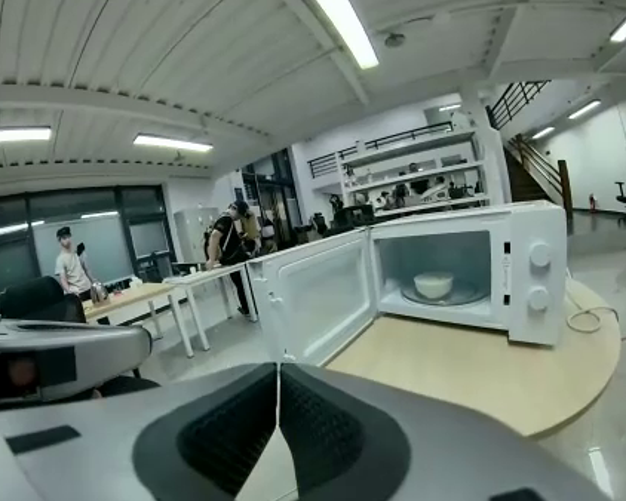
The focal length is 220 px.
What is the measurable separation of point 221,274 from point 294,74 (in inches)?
100.72

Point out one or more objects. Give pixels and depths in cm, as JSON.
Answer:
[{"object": "bowl", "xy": [433, 286], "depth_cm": 54.9}]

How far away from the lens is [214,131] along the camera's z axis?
287.3cm

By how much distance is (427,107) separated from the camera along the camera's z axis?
4.141 m

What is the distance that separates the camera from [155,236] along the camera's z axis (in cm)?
388.0

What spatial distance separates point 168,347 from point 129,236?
261.6 centimetres

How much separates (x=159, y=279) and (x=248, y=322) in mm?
2553

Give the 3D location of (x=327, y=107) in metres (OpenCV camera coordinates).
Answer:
(0.286, -2.359, 3.371)

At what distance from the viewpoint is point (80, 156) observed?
222.9 cm

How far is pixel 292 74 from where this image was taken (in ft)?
7.655

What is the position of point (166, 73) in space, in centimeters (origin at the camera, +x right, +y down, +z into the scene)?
(-140.7, -181.7, 161.5)

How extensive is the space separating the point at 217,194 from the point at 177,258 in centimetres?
176.2

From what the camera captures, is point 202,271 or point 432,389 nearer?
point 432,389

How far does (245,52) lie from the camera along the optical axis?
5.733ft

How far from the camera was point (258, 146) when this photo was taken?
4103 mm

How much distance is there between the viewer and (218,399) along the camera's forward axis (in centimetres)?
6.5

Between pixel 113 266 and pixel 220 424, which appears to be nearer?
pixel 220 424

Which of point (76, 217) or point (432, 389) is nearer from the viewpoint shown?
point (432, 389)
